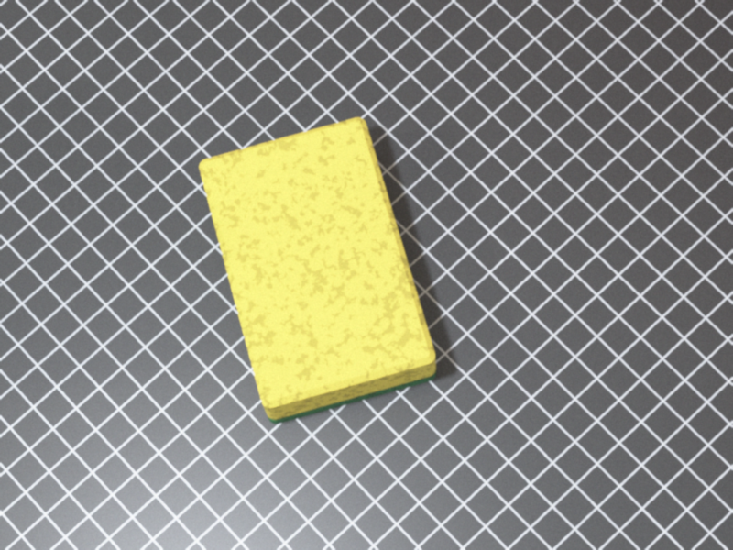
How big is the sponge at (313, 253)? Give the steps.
True size ≈ 9.8 cm
Edges: (281, 138), (355, 401)
Size in the image = √((355 - 281)² + (401 - 138)²) = 273 px
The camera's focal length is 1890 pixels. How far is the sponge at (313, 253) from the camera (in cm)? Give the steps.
Depth = focal length × true size / size in the image = 1890 × 9.8 / 273 = 67.8 cm
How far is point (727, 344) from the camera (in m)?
0.679
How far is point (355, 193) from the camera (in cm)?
67.5
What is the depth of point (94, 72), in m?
0.724
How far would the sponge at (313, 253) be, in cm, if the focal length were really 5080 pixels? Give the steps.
Depth = focal length × true size / size in the image = 5080 × 9.8 / 273 = 182.4 cm
